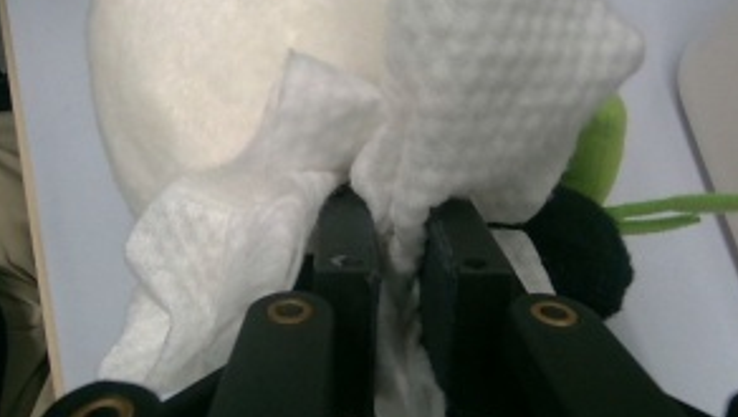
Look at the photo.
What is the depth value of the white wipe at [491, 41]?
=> The white wipe at [491, 41] is at a depth of 8cm.
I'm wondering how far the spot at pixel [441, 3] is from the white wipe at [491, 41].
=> The distance separating the white wipe at [491, 41] and the spot at pixel [441, 3] is roughly 1cm.
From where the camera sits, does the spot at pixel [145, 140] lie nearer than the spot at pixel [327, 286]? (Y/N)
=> N
